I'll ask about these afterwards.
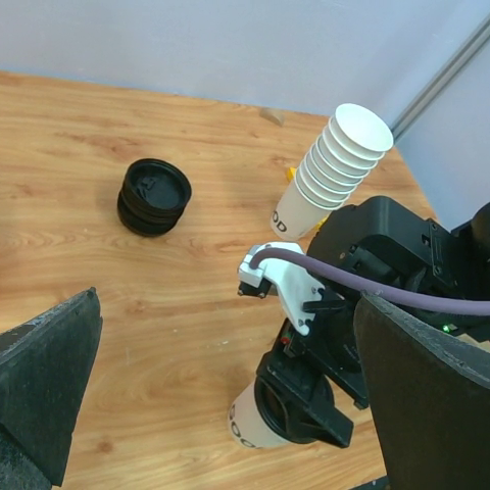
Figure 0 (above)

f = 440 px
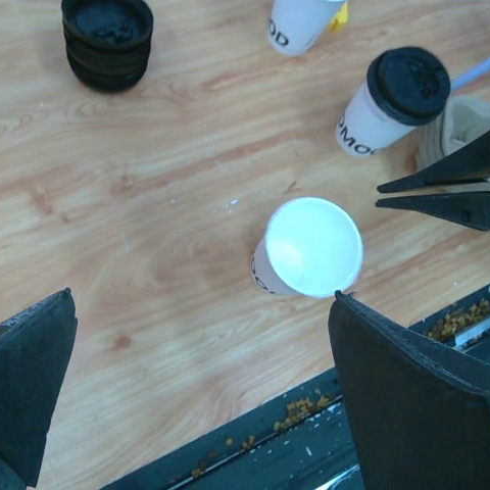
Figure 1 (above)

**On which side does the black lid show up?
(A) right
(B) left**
A

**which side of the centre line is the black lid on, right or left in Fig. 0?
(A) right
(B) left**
B

